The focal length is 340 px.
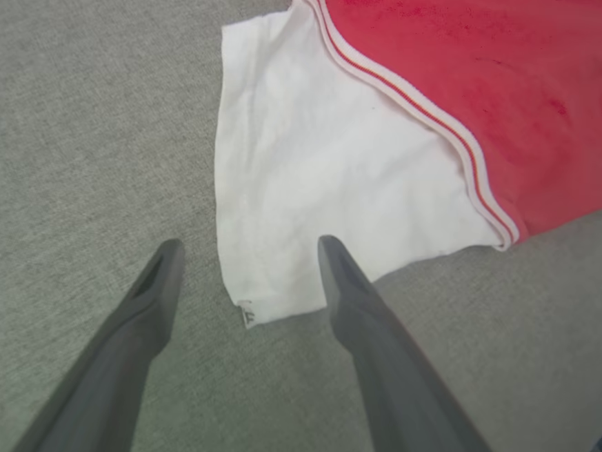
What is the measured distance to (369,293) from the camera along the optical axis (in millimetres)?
82

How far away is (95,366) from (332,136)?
134mm

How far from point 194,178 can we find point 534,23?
0.741 ft

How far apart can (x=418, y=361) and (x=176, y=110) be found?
0.456 ft

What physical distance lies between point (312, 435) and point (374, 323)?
0.245ft

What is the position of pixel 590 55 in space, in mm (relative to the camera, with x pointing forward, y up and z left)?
(212, 104, -176)

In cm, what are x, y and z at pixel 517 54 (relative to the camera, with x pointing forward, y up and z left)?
(20.0, 9.9, -12.4)

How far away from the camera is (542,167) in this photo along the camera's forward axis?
0.18 metres

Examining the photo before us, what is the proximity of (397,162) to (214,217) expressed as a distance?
0.295ft

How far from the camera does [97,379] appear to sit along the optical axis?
0.06m

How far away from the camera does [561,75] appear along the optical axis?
0.20m

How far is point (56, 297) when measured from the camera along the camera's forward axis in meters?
0.11

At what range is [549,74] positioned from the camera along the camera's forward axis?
0.655ft

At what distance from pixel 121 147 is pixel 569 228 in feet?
0.73

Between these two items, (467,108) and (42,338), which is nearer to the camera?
(42,338)

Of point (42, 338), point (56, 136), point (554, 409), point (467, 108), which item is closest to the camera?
point (42, 338)

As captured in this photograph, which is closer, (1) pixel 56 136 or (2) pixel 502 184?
(1) pixel 56 136

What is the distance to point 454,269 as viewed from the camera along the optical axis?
0.516ft

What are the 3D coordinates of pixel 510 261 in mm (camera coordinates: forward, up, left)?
(167, -17, -98)

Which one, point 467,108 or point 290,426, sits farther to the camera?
point 467,108

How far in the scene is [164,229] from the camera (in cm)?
13.1

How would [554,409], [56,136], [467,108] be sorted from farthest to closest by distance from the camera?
[467,108], [554,409], [56,136]

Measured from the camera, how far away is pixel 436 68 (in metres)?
0.18
